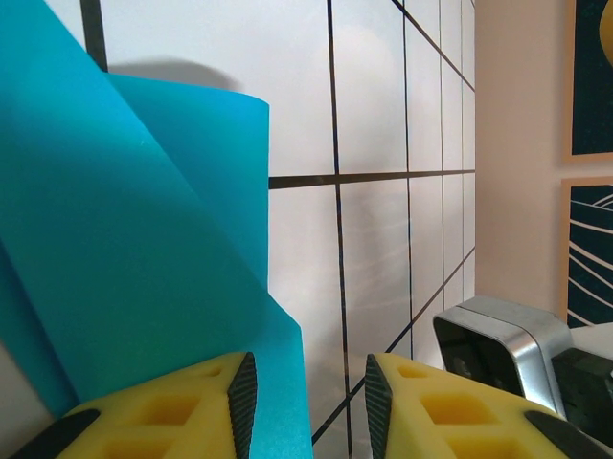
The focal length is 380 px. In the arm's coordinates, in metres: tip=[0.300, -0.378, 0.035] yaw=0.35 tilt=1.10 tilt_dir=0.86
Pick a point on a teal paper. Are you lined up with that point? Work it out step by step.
Teal paper: at (139, 287)
Where the gripper would land, going straight down: (269, 360)
Offset right in the image ≈ -0.035 m
Offset up in the image ≈ 0.023 m
Image right, in the arm's axes = (cos(yaw), sin(yaw)) = (cos(0.35), sin(0.35)) = (0.939, 0.343)
Image up, in the arm's axes = (-sin(yaw), cos(yaw)) = (-0.343, 0.939)
Move = offset right × image right + offset up × image up = -0.035 × (0.939, 0.343) + 0.023 × (-0.343, 0.939) = (-0.041, 0.010) m
New position = tip + move = (0.300, -0.378) + (-0.041, 0.010) = (0.259, -0.368) m
Length of the move = √((-0.041)² + 0.010²) = 0.042 m
Lined up (within 0.02 m)? 0.042 ≥ 0.02, so no
